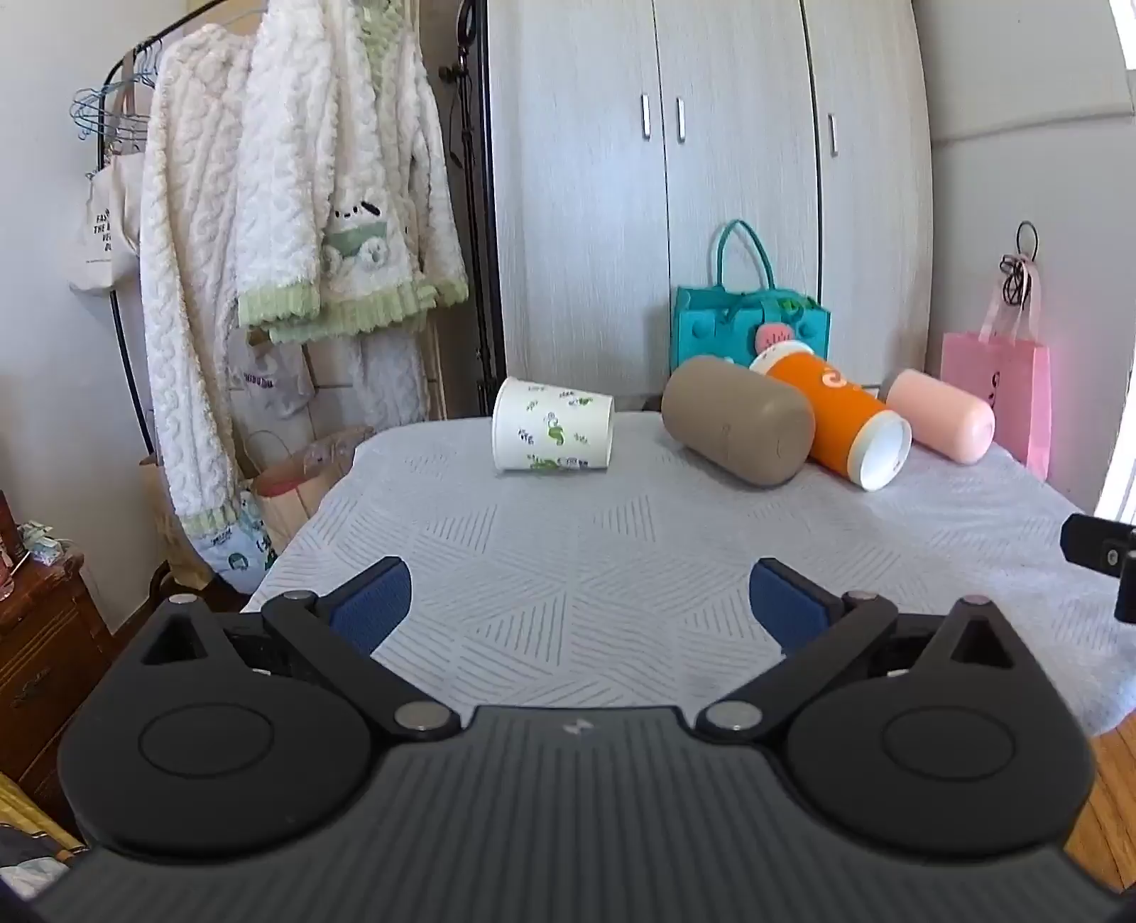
<question>The white leaf-print paper cup at x=546, y=427 is how far from the camera in metres?</question>
<answer>0.371 m</answer>
<question>How far is the teal bag at x=711, y=321 from me, looking through this camera in metres?</question>
<answer>0.894 m</answer>
<question>Please report the distance between the lens and the orange cup at x=861, y=440. (Unit: metres)</question>
<answer>0.334 m</answer>
<question>What's the depth to the pink bag at x=1003, y=370 in metres?</question>
<answer>0.782 m</answer>
